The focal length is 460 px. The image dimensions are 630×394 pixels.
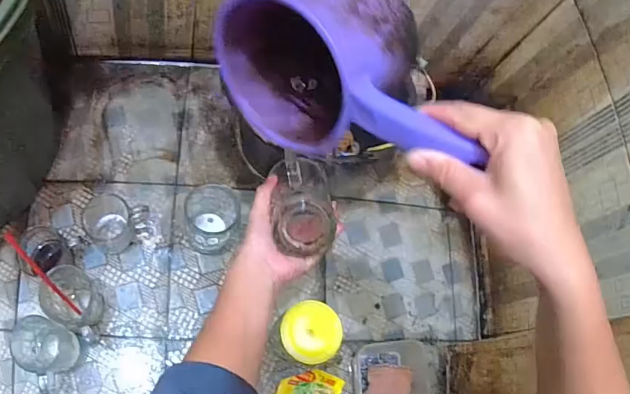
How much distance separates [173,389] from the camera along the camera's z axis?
326 mm

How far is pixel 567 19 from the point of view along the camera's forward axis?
25.05 inches

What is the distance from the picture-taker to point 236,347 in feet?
1.259

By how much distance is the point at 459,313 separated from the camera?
79.7cm

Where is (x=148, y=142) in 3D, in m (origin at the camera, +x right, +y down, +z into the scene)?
(-0.284, -0.102, 0.754)

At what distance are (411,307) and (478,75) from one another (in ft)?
1.560

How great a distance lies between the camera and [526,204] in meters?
0.224

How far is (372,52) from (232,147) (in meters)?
0.526

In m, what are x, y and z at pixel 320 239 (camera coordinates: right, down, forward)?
(0.006, 0.047, 0.501)

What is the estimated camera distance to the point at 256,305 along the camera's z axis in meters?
0.424

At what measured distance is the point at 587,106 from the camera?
23.17 inches

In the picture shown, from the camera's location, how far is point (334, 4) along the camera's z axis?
30.5 cm

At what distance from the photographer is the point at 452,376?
0.684 meters

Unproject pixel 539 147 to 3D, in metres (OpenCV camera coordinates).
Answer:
(0.118, -0.031, 0.224)
